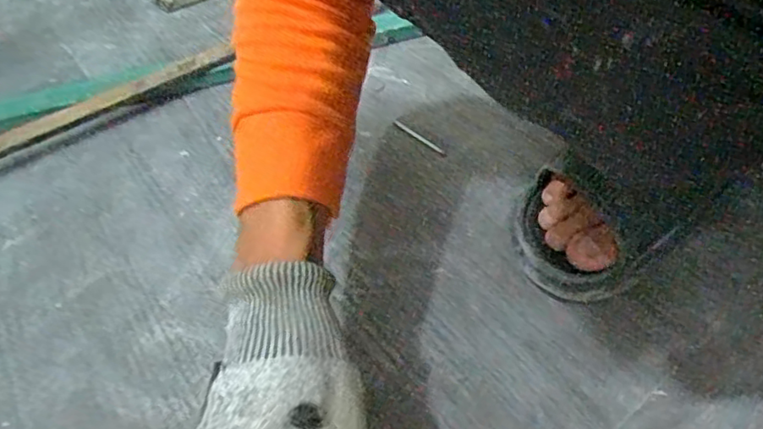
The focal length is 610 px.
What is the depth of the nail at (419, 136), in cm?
59.1
